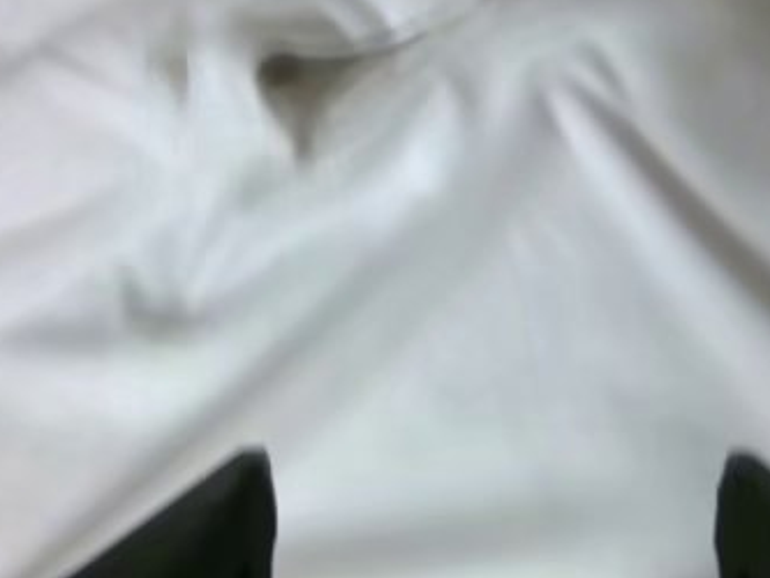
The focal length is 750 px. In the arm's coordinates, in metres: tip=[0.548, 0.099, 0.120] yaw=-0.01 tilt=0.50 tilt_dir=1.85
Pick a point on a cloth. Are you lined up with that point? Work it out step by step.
Cloth: at (526, 262)
Where the gripper would land: (563, 375)
Offset right in the picture ~ -0.010 m
Offset up in the picture ~ 0.033 m
Picture right, in the arm's axes = (cos(yaw), sin(yaw)) = (cos(-0.01), sin(-0.01)) = (1.000, -0.010)
Picture up, in the arm's axes = (-sin(yaw), cos(yaw)) = (0.010, 1.000)
Move = offset right * picture right + offset up * picture up = -0.010 * (1.000, -0.010) + 0.033 * (0.010, 1.000) = (-0.010, 0.033) m
Target = tip + move = (0.548, 0.099) + (-0.010, 0.033) = (0.538, 0.132) m
Length of the move = sqrt((-0.010)**2 + 0.033**2) = 0.034 m
Lined up (within 0.02 m)? 0.034 >= 0.02, so no
